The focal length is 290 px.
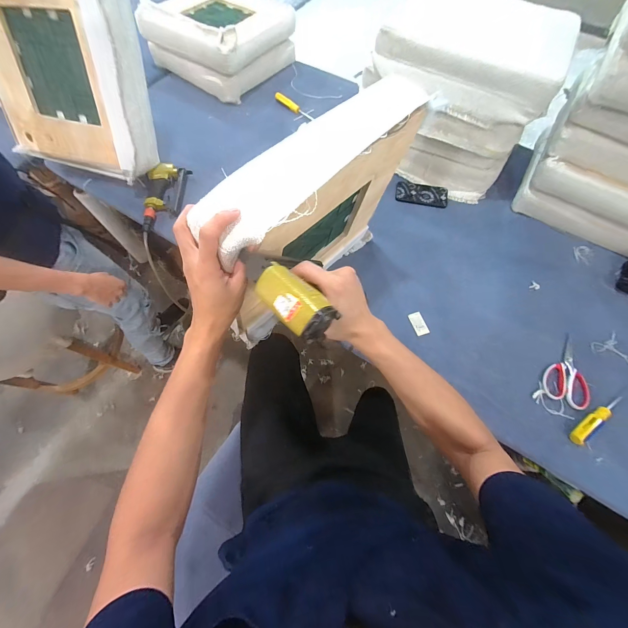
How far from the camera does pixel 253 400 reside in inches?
25.15

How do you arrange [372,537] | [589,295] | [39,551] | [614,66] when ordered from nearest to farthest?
[372,537], [614,66], [589,295], [39,551]

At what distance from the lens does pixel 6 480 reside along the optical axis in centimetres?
128.0

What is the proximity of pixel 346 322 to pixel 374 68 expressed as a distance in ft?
2.73

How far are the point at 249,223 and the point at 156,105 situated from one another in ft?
3.74

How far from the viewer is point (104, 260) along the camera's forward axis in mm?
856

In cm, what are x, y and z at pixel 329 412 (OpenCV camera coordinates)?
(7.8, 48.0, 139.9)

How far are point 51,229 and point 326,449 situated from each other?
34.13 inches

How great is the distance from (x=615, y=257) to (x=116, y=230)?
199.3 centimetres

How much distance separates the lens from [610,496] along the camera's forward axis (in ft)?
1.94

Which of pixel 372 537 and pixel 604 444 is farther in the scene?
pixel 604 444

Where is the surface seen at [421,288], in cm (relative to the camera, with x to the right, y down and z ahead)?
(29.3, -7.0, 78.4)

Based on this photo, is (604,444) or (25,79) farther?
(25,79)

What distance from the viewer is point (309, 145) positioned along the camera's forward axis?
0.40 m

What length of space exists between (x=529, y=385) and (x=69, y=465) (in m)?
1.82

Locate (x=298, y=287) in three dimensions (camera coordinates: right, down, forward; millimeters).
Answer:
(-17, -29, 314)

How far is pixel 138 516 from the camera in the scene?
12.10 inches

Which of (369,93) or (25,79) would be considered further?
(25,79)

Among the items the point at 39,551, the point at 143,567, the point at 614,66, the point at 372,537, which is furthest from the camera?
the point at 39,551

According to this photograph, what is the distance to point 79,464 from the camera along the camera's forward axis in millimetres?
1313

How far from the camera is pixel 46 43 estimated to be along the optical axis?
756mm

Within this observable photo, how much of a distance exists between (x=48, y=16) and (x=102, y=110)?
0.714 ft

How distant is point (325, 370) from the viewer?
148.3 centimetres
